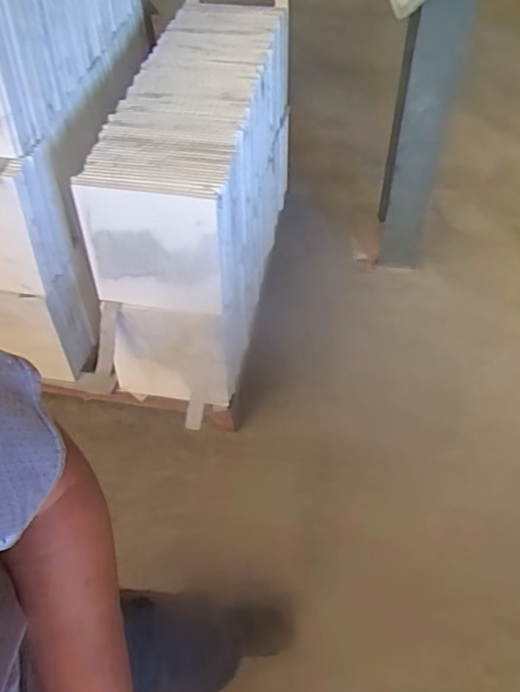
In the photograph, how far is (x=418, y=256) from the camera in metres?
1.932

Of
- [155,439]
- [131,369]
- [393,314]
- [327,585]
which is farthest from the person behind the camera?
[393,314]

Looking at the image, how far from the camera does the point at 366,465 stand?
4.923 feet

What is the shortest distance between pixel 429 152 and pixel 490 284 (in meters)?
0.626

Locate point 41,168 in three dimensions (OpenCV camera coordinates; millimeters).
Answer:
(-519, -426, 1273)

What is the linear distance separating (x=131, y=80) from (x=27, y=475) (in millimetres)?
1319

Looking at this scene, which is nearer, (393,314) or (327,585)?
(327,585)

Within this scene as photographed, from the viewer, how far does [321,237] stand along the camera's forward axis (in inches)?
79.16

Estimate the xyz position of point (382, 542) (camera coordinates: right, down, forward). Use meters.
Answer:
(0.312, 0.493, 1.384)

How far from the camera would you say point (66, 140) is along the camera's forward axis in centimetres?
126.6

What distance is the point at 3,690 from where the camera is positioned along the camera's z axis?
1.168 feet

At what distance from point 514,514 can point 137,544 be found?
3.335 ft

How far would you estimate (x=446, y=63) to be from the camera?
1261mm

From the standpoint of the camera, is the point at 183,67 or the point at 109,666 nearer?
the point at 109,666

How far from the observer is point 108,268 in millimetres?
1290

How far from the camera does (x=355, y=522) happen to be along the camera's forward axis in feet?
4.680

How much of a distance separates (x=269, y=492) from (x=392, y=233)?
3.274ft

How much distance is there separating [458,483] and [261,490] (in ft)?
1.765

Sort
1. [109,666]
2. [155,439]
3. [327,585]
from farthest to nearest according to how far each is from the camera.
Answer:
[155,439] → [327,585] → [109,666]

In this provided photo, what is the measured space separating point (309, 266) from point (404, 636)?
3.860 feet

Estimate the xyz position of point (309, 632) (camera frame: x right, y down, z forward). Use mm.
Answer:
(122, 684, 1341)

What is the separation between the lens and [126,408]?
1.768 meters

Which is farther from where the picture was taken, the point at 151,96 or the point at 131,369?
the point at 131,369
